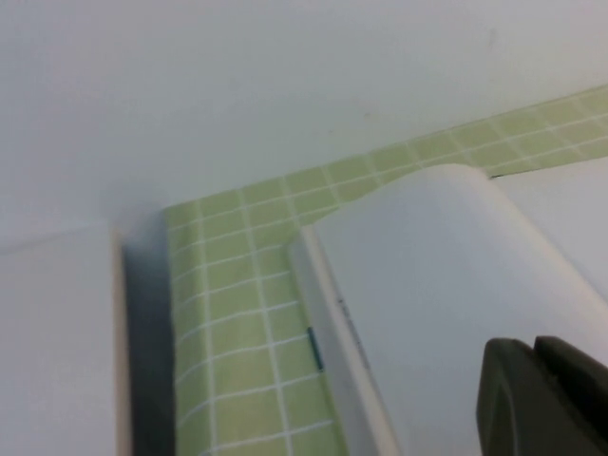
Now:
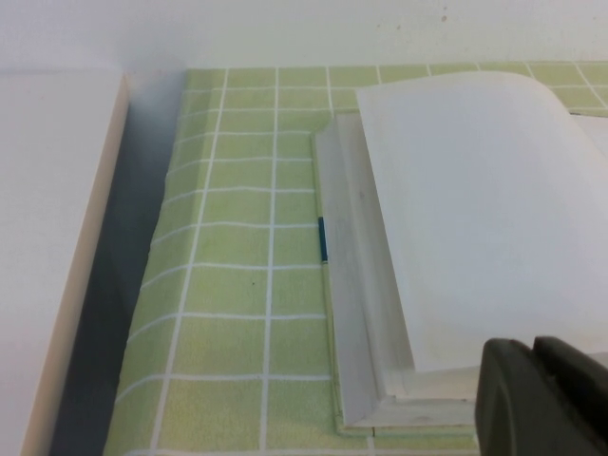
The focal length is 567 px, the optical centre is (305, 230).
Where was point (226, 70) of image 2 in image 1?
[197, 201]
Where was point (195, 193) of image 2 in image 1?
[200, 328]
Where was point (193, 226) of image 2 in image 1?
[205, 362]
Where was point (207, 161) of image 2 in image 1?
[203, 295]
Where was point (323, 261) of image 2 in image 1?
[320, 369]
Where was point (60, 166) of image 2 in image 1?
[80, 333]
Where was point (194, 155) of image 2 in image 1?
[190, 291]
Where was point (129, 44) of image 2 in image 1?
[110, 201]
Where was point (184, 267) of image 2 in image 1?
[207, 402]
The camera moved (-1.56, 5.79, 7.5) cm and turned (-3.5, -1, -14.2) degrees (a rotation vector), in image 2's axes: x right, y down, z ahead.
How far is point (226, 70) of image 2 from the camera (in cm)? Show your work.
Match in image 1: (197, 201)
Lens distortion: small
With the camera's turn undone = (197, 201) rotated by (3.5, 1, 14.2) degrees = (221, 142)
Parallax in y = 142 - 70 = 72 px
Pixels from centre = 142 - 230 = -88 px
Depth = (focal length * move down - pixels from centre * move ahead) / parallax = (567 * 5.79 - (-88) * 7.5) / 72 = (3282.93 - (-660)) / 72 = 3942.93 / 72 = 54.8 cm
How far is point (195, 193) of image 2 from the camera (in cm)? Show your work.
Match in image 1: (200, 328)
Lens distortion: small
With the camera's turn undone = (200, 328) rotated by (3.5, 1, 14.2) degrees = (194, 266)
Parallax in y = 266 - 193 = 73 px
Pixels from centre = 266 - 230 = 36 px
Depth = (focal length * move down - pixels from centre * move ahead) / parallax = (567 * 5.79 - 36 * 7.5) / 73 = (3282.93 - 270) / 73 = 3012.93 / 73 = 41.3 cm
